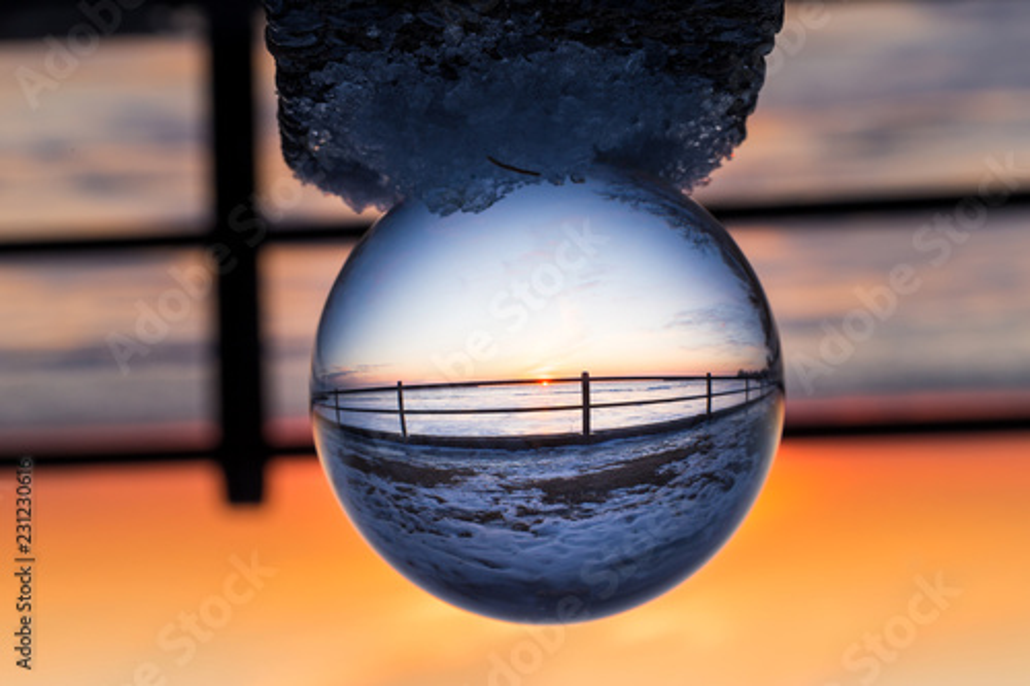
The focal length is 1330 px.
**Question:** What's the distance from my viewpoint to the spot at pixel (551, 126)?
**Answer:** 23.7 cm or so.

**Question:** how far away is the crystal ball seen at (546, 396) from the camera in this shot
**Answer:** About 21.6 cm.

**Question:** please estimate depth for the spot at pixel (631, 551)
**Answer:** Somewhere near 23.3 cm.

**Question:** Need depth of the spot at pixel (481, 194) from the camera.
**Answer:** That's 23.1 cm.

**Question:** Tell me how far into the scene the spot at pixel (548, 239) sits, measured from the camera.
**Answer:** Looks like 22.2 cm.

